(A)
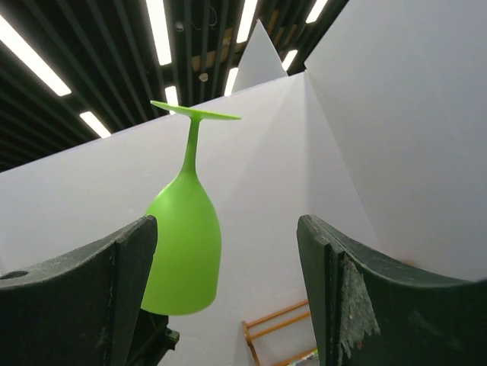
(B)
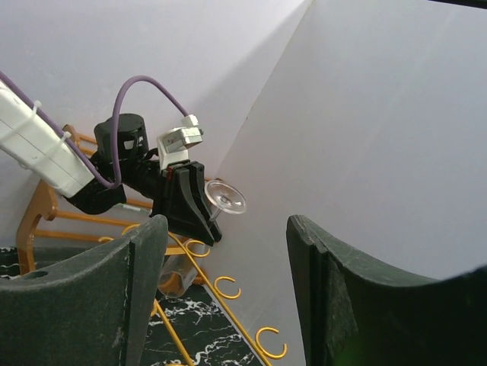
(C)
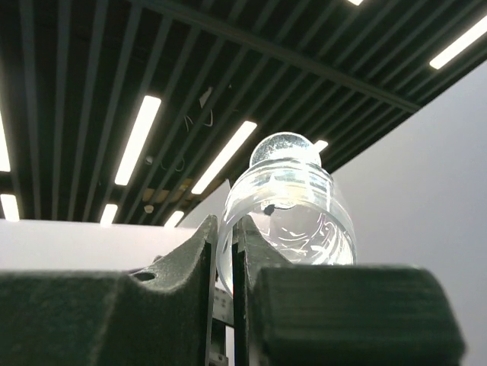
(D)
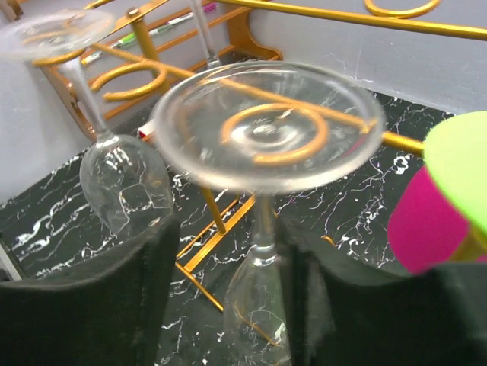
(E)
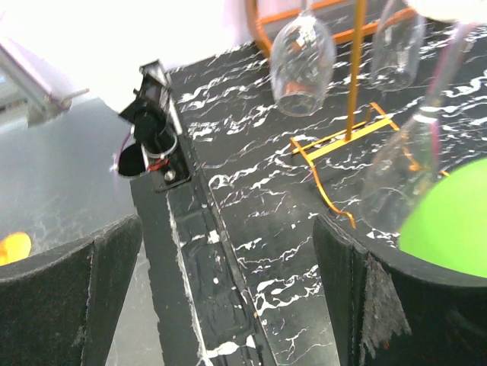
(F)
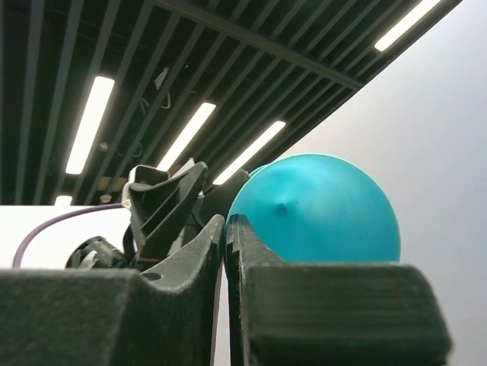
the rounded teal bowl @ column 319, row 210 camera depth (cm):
16
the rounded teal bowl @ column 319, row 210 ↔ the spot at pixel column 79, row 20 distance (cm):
181
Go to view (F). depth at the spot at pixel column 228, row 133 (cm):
272
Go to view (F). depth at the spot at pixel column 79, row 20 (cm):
150
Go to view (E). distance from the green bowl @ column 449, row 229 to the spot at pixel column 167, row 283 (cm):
37
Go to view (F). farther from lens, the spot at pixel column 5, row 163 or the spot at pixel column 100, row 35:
spot at pixel column 5, row 163
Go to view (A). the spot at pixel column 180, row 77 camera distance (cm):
305
